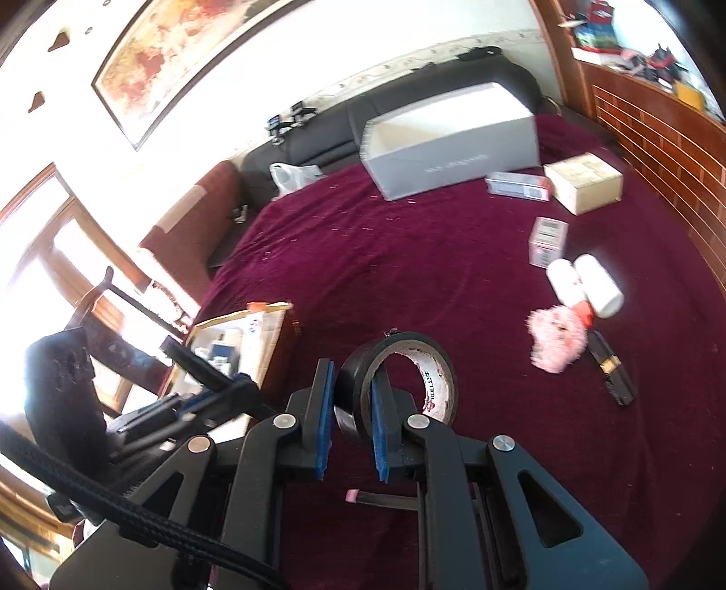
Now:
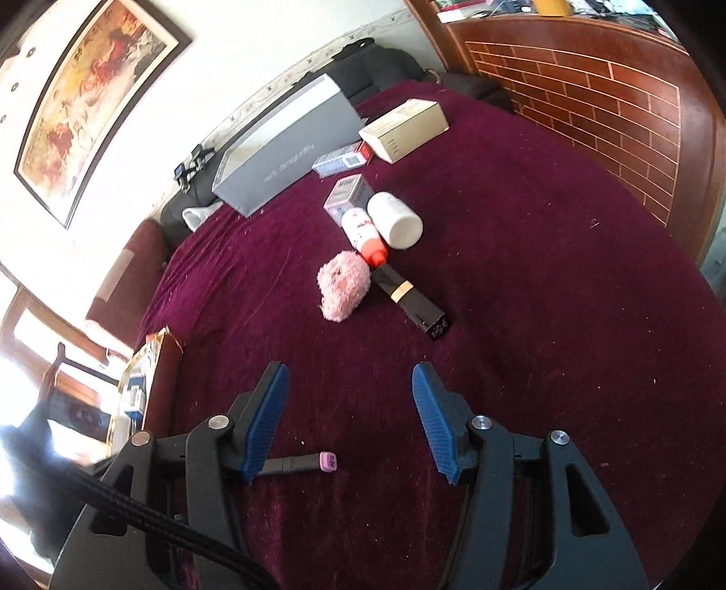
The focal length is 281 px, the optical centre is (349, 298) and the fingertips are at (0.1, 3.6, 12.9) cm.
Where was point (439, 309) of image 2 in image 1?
[634, 387]
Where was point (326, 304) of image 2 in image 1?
[547, 355]
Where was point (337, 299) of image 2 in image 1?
[563, 355]
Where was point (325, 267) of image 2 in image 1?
[543, 314]
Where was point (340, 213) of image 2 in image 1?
[546, 257]
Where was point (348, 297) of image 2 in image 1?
[571, 356]
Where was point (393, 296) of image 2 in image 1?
[603, 365]
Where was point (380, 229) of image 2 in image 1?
[587, 293]
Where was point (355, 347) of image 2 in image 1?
[560, 401]
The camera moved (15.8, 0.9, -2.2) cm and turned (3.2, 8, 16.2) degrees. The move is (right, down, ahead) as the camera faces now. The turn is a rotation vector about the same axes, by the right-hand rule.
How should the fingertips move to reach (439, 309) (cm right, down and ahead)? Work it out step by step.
In image 1: (634, 387)
Lens distortion: too large to triangulate
Depth by eye ≈ 16.8 cm
Right of the camera ≈ 5.6 cm
Down from the camera ≈ 0.7 cm
From the fingertips = (right, down, depth) − fingertips = (5.6, 0.7, 16.8) − (0.1, 3.6, 12.9) = (5.5, -2.9, 3.9) cm
Between the fingers? no
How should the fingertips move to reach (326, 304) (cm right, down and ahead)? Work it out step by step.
In image 1: (547, 355)
Lens distortion: too large to triangulate
Depth by eye ≈ 22.3 cm
Right of the camera = (x − centre x) × depth / focal length = (326 − 349) × 22.3 / 281 = -1.8 cm
Down from the camera = (y − centre y) × depth / focal length = (304 − 298) × 22.3 / 281 = 0.5 cm
From the fingertips = (right, down, depth) − fingertips = (-1.8, 0.5, 22.3) − (0.1, 3.6, 12.9) = (-1.9, -3.1, 9.4) cm
Between the fingers? no
